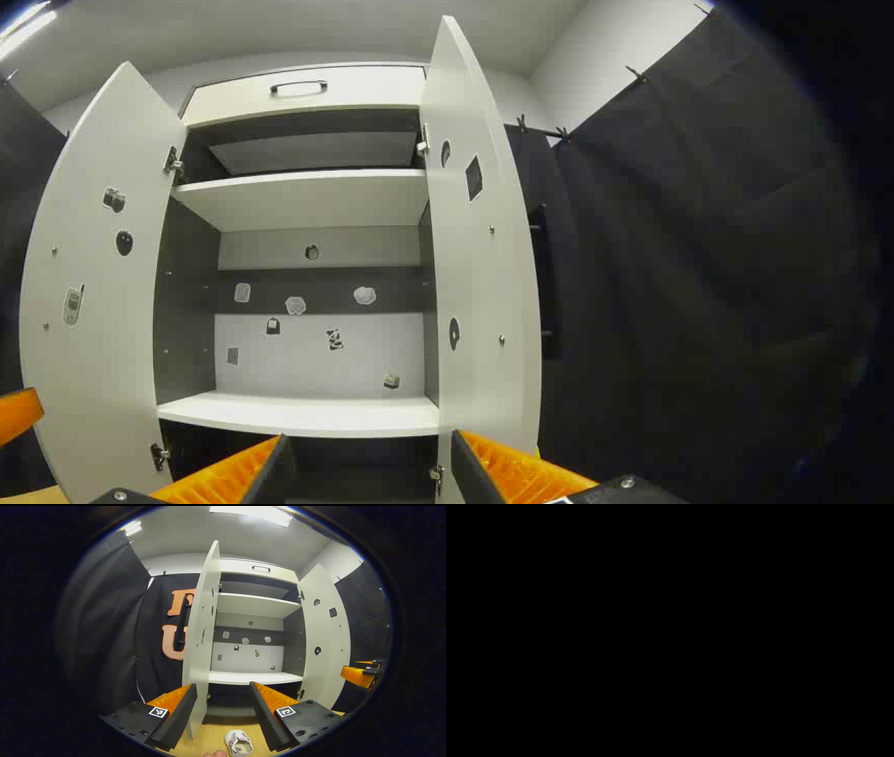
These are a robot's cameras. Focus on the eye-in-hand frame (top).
**Question:** Compute the depth of the open shoe cabinet at (x=310, y=314) in camera coordinates.
**Answer:** 66.9 cm

**Question:** How far is the spot at pixel (x=99, y=338) from me, looking through this camera?
**Answer:** 22.0 cm

**Question:** Tell me if the spot at pixel (x=641, y=350) is farther away than the spot at pixel (x=513, y=414).
**Answer:** Yes

**Question:** Let me know the depth of the spot at pixel (x=246, y=319).
**Answer:** 62.9 cm

